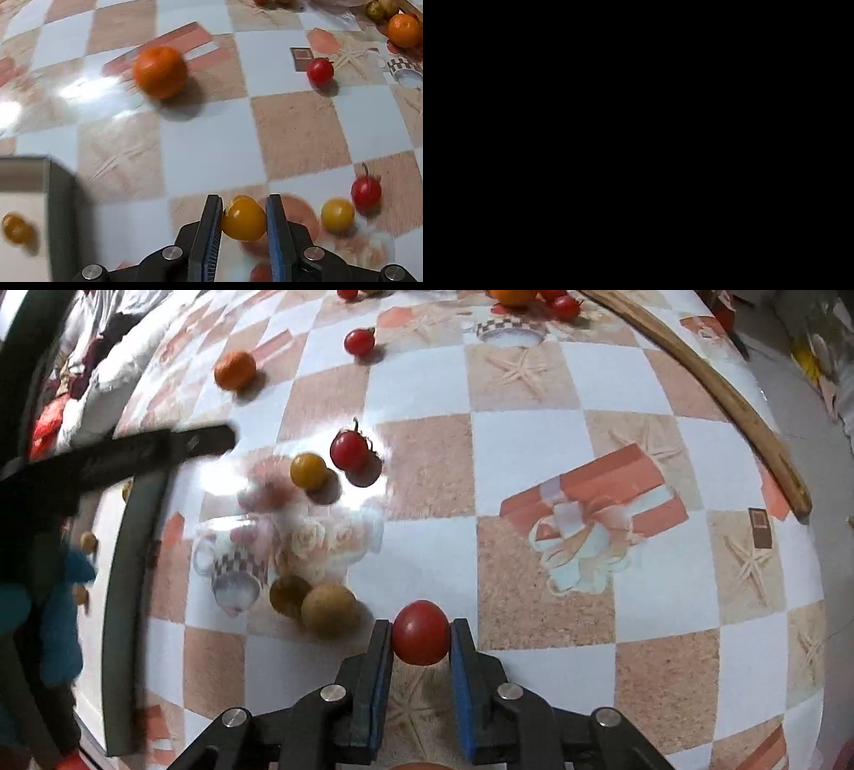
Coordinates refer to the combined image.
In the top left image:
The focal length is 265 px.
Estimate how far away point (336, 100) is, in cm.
20.2
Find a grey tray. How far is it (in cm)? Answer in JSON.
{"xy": [58, 179], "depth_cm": 13.5}
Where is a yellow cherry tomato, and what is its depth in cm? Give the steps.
Location: (243, 219)
Edge pixels: (239, 240), (251, 197)
Size in the image = sqrt((251 - 239)^2 + (240 - 197)^2) = 45 px
Physical size ≈ 2.0 cm
Depth = focal length * physical size / size in the image = 265 * 2.0 / 45 = 11.8 cm
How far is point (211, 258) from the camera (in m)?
0.079
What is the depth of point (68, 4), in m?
0.218
